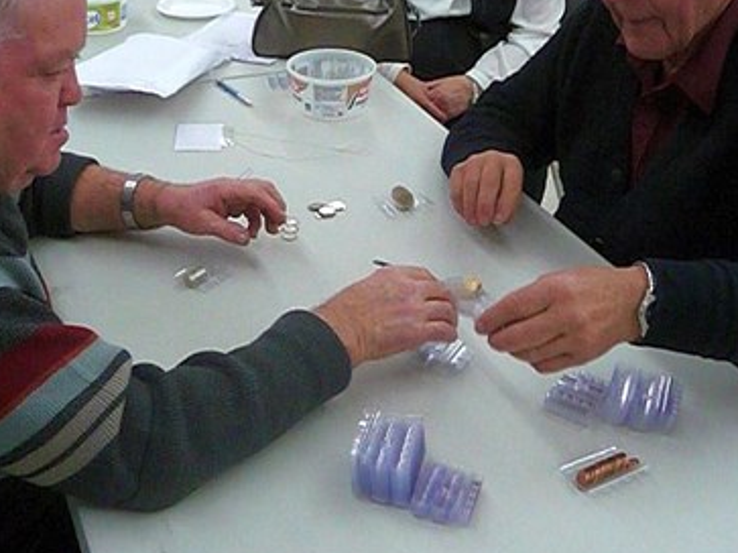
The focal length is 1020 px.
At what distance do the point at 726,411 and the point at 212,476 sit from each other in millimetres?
525

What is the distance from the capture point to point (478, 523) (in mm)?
908

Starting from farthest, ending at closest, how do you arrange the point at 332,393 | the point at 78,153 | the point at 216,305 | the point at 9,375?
1. the point at 78,153
2. the point at 216,305
3. the point at 332,393
4. the point at 9,375

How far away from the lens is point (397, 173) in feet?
4.98

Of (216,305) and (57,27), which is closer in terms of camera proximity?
(57,27)

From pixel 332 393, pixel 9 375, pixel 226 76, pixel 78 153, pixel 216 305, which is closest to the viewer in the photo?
pixel 9 375

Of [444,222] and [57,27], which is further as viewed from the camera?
[444,222]

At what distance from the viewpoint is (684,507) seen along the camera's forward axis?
93 cm

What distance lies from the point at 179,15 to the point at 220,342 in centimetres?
119

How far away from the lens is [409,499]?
0.92 metres

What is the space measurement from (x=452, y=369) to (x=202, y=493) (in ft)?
1.02

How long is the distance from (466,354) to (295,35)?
0.97m

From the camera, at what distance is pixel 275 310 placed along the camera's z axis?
119cm

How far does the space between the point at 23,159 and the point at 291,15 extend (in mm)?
1006

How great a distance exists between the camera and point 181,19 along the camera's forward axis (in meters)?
2.11

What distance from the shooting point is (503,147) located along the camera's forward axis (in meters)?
1.48

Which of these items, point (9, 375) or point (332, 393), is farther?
point (332, 393)

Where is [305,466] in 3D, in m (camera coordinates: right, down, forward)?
(-0.06, 0.18, 0.96)

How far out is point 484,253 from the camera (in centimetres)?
132

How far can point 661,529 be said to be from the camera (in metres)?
0.91

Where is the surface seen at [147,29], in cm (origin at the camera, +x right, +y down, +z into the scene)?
(-45, -51, 206)

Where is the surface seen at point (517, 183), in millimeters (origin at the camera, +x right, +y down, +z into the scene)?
(199, -125, 1377)

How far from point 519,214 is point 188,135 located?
56 centimetres
